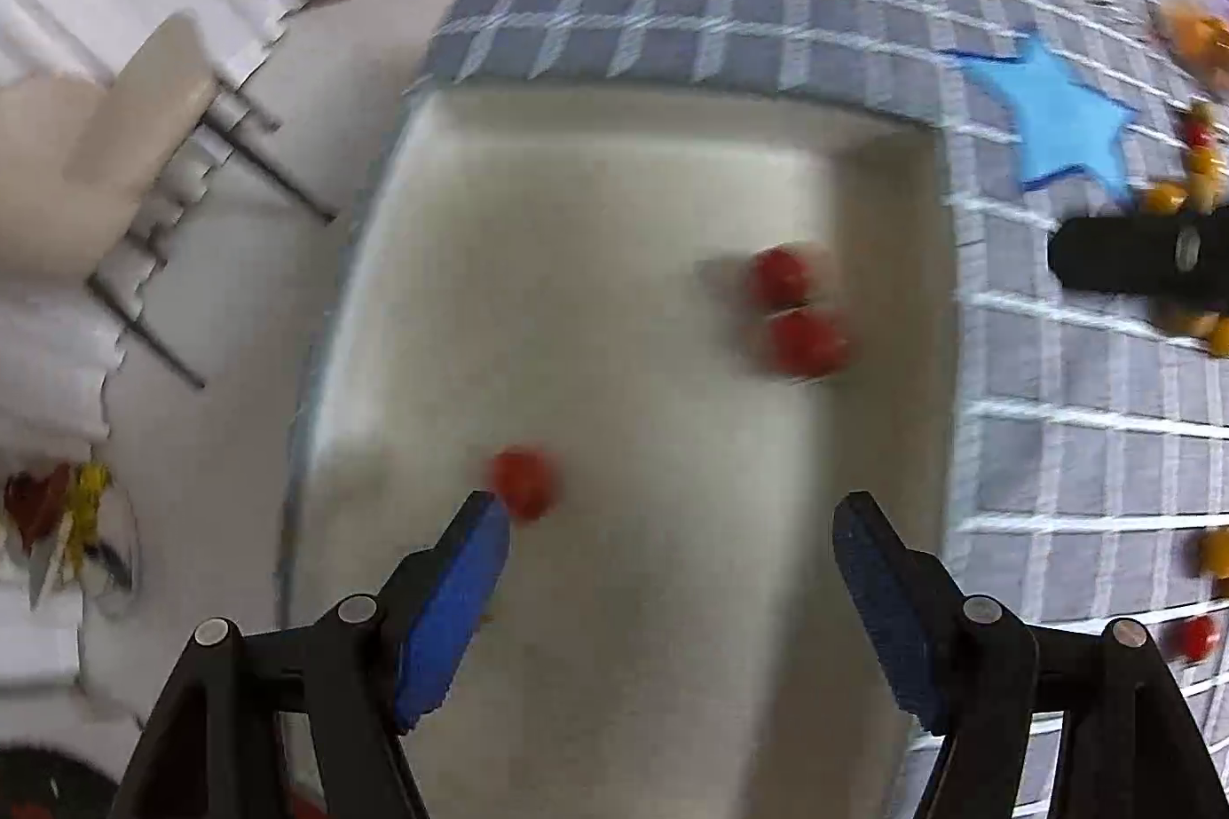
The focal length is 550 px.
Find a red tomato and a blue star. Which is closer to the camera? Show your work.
Red tomato: at (519, 476), depth: about 16.1 cm
Blue star: at (1066, 123), depth: about 20.7 cm
Comparison: 16.1 < 20.7
Closer: red tomato
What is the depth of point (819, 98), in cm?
18.0
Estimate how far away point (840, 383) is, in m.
0.181
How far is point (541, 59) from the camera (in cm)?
23.3
